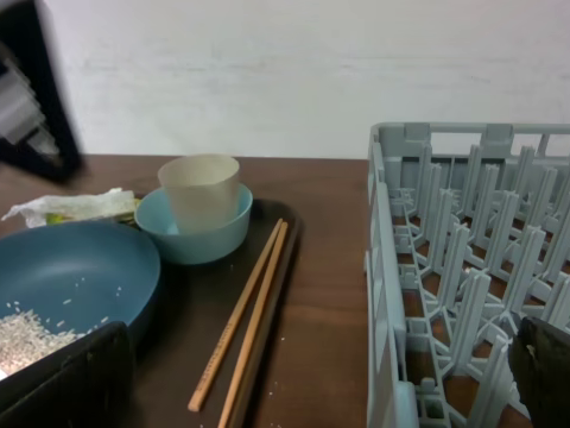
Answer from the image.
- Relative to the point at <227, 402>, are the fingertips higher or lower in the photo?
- Higher.
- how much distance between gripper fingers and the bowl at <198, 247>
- Approximately 295 mm.
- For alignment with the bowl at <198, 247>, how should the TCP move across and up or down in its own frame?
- Left: 113 mm / down: 112 mm.
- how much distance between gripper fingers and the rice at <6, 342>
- Approximately 322 mm.
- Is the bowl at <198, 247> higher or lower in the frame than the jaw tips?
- Higher.
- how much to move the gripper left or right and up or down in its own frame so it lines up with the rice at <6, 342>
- Left: 243 mm / down: 145 mm.
